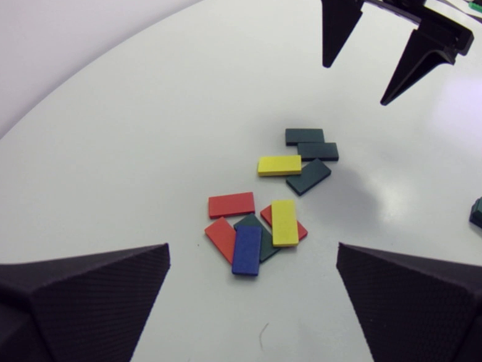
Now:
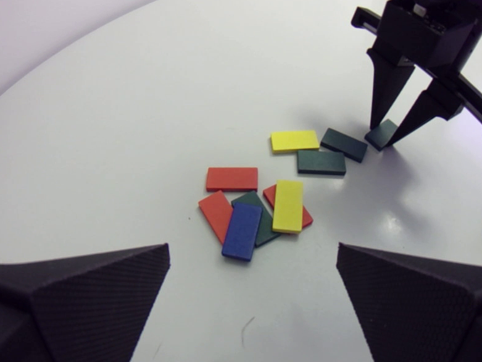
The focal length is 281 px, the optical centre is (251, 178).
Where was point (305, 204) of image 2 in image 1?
[299, 218]
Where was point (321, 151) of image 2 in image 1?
[306, 166]
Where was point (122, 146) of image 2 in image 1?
[125, 185]
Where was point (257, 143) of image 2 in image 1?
[248, 167]
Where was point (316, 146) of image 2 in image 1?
[301, 166]
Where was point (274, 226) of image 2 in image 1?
[275, 242]
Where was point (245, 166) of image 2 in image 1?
[241, 191]
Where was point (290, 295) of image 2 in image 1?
[297, 300]
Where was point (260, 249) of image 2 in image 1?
[265, 264]
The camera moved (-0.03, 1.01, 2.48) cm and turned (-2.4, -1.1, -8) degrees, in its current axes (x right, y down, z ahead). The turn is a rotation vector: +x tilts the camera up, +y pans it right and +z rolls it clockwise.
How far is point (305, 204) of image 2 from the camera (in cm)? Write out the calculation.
Match in image 1: (299, 218)
Lens distortion: small
Without the rotation = (299, 218) rotated by (2.4, 1.1, 8) degrees = (299, 213)
Shift in y = 213 - 204 = 9 px, too small to triangulate
Depth by eye: about 22.0 cm
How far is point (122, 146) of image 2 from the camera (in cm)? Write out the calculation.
Match in image 1: (125, 185)
Lens distortion: too large to triangulate
Depth by eye: about 26.0 cm
